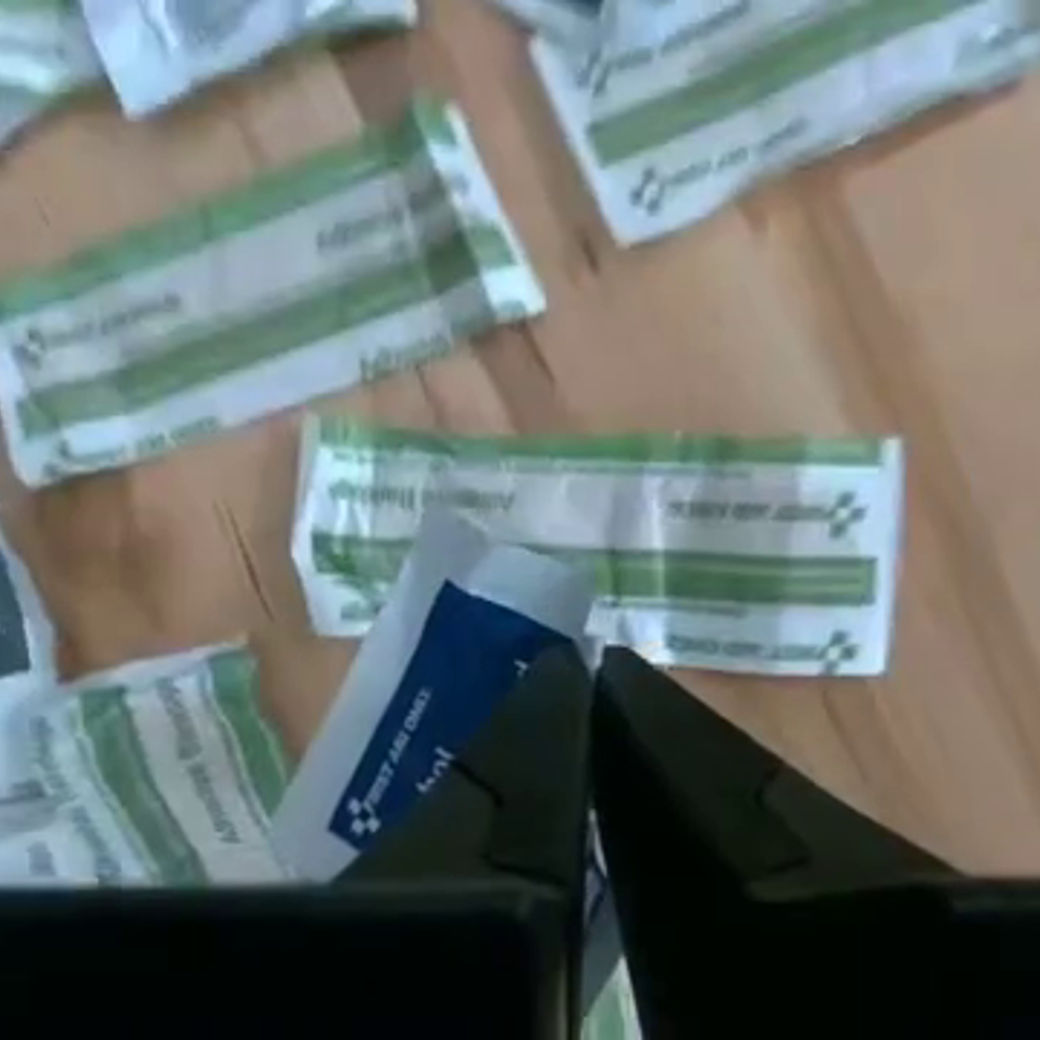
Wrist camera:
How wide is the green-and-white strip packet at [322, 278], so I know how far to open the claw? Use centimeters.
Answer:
3.4 cm.
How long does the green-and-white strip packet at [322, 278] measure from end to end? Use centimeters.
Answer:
8.3 cm.
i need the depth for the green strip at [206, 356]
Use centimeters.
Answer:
14.3 cm.
